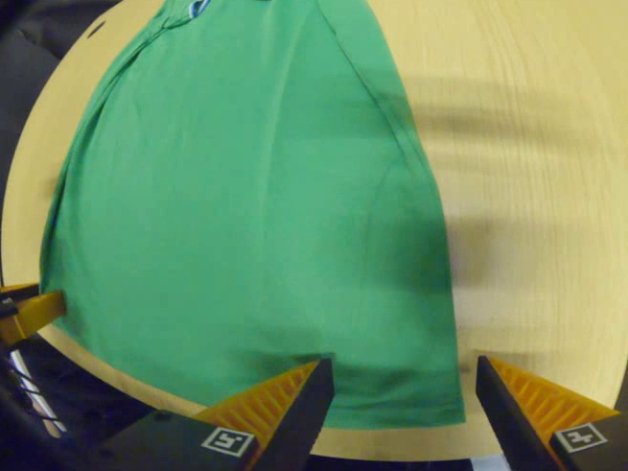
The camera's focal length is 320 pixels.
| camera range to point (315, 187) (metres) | 0.157 |
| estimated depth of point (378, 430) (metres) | 0.140 |
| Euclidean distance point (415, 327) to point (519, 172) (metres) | 0.105 |
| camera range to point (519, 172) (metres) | 0.129 |
